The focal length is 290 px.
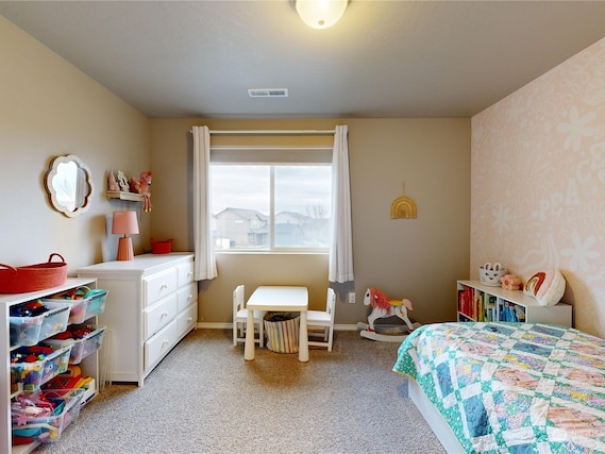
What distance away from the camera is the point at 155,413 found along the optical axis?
1.88m

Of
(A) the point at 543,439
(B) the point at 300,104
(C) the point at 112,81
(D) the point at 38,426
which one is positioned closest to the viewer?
(A) the point at 543,439

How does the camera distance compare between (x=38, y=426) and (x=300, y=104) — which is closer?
(x=38, y=426)

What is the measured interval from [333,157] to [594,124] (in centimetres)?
201

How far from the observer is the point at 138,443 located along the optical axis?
1.62m

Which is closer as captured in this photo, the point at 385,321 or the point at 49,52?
the point at 49,52

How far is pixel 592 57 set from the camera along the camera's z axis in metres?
2.04

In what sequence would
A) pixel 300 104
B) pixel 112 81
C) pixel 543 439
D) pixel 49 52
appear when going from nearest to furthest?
1. pixel 543 439
2. pixel 49 52
3. pixel 112 81
4. pixel 300 104

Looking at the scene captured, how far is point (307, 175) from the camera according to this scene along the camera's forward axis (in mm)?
3420

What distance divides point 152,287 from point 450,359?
213cm

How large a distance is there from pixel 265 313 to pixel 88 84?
102 inches

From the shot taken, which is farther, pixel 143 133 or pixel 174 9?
pixel 143 133

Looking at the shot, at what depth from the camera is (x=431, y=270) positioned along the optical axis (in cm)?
342

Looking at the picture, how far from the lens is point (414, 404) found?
2043 mm

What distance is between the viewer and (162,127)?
333 centimetres

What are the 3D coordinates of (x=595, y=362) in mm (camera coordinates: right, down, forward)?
(1513, 698, 1588)

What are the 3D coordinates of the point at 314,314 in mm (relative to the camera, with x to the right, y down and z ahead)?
(111, 870, 2939)

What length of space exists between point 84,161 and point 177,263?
1146mm

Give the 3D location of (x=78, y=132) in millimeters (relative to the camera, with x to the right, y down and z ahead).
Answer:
(-1749, -736, 2215)

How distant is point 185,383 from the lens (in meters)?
2.24

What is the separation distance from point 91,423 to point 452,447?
210 cm

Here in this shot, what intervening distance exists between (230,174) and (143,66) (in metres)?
1.42

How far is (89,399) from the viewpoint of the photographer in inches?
77.3
